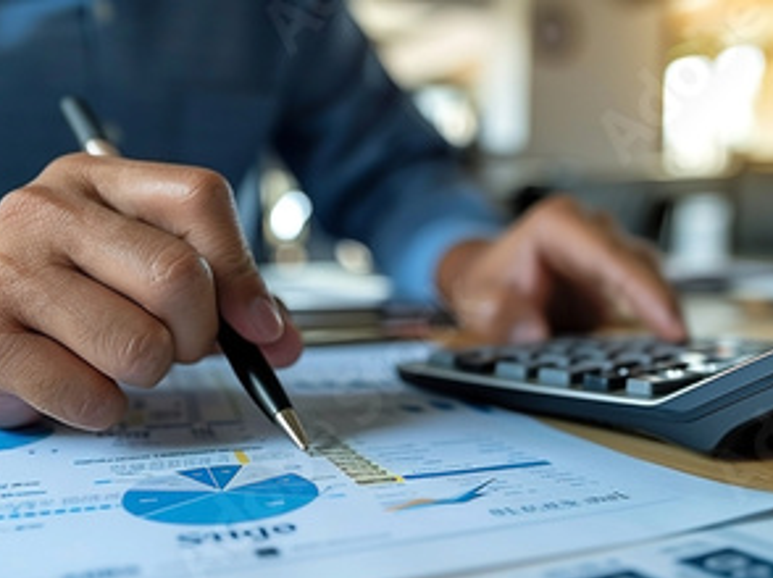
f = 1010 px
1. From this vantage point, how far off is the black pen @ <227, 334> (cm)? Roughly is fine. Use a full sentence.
The distance from the camera to the black pen @ <227, 334> is 31 cm.
